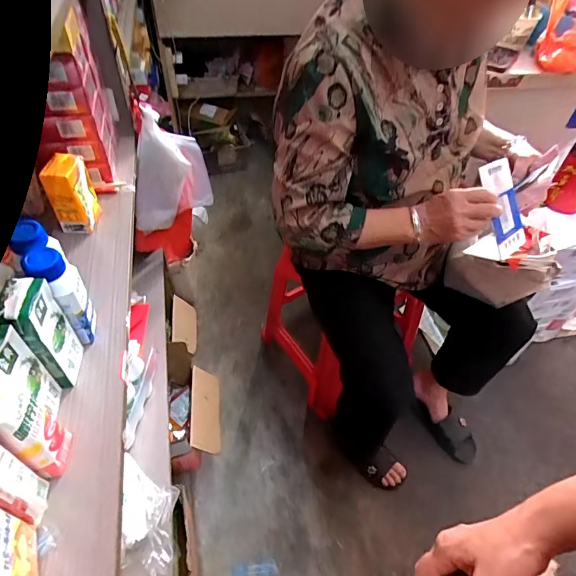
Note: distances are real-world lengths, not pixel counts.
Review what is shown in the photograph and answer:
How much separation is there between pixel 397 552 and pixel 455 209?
85.5cm

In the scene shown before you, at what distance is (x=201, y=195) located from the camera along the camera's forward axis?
39.91 inches

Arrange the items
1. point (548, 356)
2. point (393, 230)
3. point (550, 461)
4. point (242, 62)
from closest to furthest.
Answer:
point (393, 230)
point (550, 461)
point (548, 356)
point (242, 62)

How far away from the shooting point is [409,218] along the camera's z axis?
66.9cm

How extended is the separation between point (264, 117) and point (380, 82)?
5.807ft

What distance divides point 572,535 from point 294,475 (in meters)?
0.88

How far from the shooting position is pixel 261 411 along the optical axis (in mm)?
1244

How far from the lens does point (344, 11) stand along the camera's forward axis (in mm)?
587

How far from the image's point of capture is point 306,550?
1.00 m

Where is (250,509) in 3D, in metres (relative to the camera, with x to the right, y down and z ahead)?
(-0.096, 0.574, 1.062)

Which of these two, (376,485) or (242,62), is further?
(242,62)

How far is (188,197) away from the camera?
100.6 centimetres

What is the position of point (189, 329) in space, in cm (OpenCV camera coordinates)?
(-30.0, 12.7, 124.7)

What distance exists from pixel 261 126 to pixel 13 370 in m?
2.13

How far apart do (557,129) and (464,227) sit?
2.375 ft

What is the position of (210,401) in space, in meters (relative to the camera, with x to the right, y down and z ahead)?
(-0.196, 0.286, 1.033)

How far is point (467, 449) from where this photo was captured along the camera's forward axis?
3.789 feet

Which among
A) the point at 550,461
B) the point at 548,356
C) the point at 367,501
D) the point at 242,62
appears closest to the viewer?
the point at 367,501

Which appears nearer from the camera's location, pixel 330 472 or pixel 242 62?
pixel 330 472

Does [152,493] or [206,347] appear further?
[206,347]

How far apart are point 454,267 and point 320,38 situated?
0.49 metres

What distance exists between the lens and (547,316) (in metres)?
1.17

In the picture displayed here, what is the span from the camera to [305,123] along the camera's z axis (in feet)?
2.02
